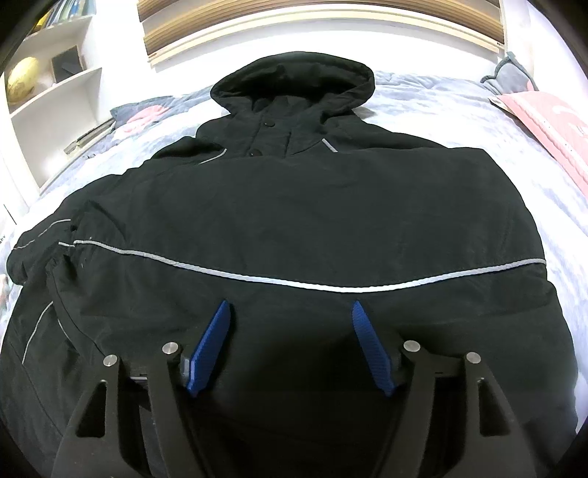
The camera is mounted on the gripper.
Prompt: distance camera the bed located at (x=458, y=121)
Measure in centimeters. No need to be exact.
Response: 30

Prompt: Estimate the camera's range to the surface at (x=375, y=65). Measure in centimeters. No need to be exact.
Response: 56

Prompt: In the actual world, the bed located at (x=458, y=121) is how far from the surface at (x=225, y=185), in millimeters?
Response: 436

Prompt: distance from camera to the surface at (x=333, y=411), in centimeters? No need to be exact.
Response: 7

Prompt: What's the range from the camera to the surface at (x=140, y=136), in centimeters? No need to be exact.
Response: 45

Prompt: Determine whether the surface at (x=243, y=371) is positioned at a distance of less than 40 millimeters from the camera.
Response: no

